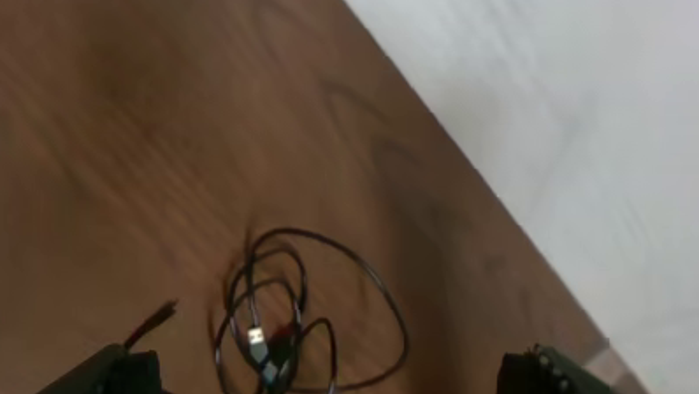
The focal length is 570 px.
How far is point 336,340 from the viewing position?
56.0cm

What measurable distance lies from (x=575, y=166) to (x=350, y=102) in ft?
0.94

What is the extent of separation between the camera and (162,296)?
44.1 cm

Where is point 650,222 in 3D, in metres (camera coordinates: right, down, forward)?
(0.371, 0.031, 0.714)

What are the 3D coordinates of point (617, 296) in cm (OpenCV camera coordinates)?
(39.7, 14.7, 86.4)

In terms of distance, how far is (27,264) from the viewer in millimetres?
377

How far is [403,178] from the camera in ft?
2.16

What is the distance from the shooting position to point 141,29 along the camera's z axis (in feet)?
1.49

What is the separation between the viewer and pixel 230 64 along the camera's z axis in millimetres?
511

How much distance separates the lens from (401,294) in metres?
0.63

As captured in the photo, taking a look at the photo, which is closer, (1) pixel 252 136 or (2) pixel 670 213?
(1) pixel 252 136

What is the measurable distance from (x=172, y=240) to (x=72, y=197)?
0.273 ft

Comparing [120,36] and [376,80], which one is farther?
[376,80]

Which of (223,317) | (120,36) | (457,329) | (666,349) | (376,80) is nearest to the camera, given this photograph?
(120,36)

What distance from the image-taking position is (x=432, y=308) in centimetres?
66.7

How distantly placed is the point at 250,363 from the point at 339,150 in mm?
229

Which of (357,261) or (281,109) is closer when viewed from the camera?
(281,109)

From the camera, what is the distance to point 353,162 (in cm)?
60.5

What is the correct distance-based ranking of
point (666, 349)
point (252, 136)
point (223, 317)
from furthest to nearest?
point (666, 349)
point (252, 136)
point (223, 317)

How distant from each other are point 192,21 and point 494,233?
19.00 inches

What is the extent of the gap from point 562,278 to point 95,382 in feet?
2.90

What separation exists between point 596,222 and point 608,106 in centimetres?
20.2

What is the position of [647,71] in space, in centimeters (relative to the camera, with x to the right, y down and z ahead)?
(28.9, -12.3, 55.7)
